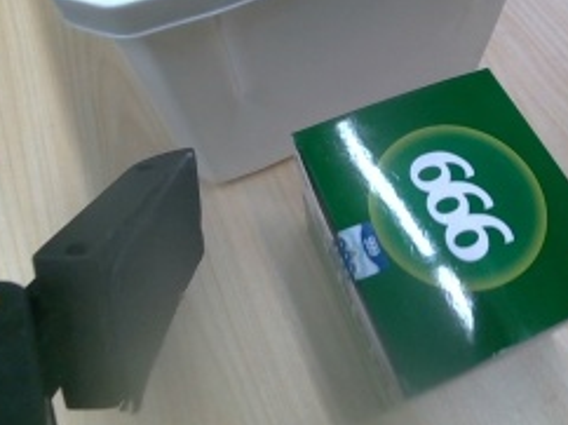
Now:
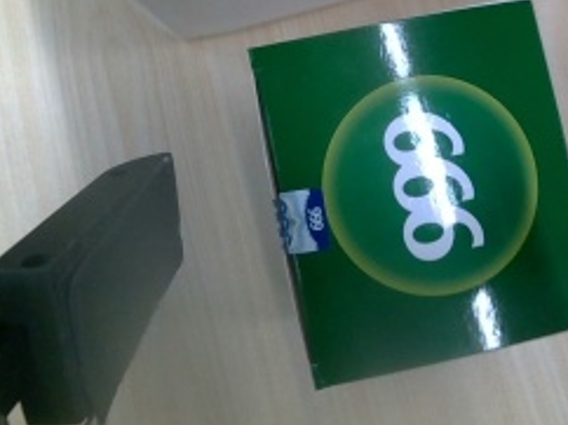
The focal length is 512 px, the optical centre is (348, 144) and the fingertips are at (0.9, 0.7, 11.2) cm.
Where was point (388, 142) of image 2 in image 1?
[414, 176]
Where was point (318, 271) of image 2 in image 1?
[386, 286]
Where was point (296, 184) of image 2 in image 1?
[350, 221]
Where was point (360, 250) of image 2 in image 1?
[413, 262]
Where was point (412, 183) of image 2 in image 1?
[442, 203]
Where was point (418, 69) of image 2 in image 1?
[423, 122]
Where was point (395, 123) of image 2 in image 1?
[416, 162]
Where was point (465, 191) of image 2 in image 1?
[486, 202]
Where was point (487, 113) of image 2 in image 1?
[485, 146]
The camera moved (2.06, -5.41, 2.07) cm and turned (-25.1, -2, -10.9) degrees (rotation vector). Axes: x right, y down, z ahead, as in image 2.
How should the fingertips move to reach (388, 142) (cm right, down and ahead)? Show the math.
Same point in image 1: (414, 176)
Lens distortion: small
Without the rotation = (414, 176) rotated by (25.1, 2, 10.9) degrees = (452, -42)
Disparity in y = -42 − 142 = -184 px
Pixels from centre = -42 − 144 = -186 px
Depth = (focal length × move down − pixels from centre × move ahead) ÷ disparity = (512 × (-5.41) − (-186) × 2.07) ÷ (-184) = (-2769.92 − (-385.02)) ÷ (-184) = -2384.9 ÷ (-184) = 13.0 cm
Right of the camera = (x − centre x) × depth ÷ focal length = (388 − 348) × 13.0 ÷ 512 = 1.0 cm
Down from the camera = (y − centre y) × depth ÷ focal length = (142 − 144) × 13.0 ÷ 512 = -0.1 cm
From the fingertips = (right, down, depth) − fingertips = (1.0, -0.1, 13.0) − (0.9, 0.7, 11.2) = (0.1, -0.8, 1.8) cm
Between the fingers? no
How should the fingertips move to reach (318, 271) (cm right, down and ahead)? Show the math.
Same point in image 1: (386, 286)
Lens distortion: small
Without the rotation = (386, 286) rotated by (25.1, 2, 10.9) degrees = (397, 65)
Disparity in y = 65 − 271 = -206 px
Pixels from centre = 65 − 144 = -79 px
Depth = (focal length × move down − pixels from centre × move ahead) ÷ disparity = (512 × (-5.41) − (-79) × 2.07) ÷ (-206) = (-2769.92 − (-163.53)) ÷ (-206) = -2606.39 ÷ (-206) = 12.7 cm
Right of the camera = (x − centre x) × depth ÷ focal length = (318 − 348) × 12.7 ÷ 512 = -0.7 cm
Down from the camera = (y − centre y) × depth ÷ focal length = (271 − 144) × 12.7 ÷ 512 = 3.2 cm
From the fingertips = (right, down, depth) − fingertips = (-0.7, 3.2, 12.7) − (0.9, 0.7, 11.2) = (-1.6, 2.5, 1.5) cm
Between the fingers? no
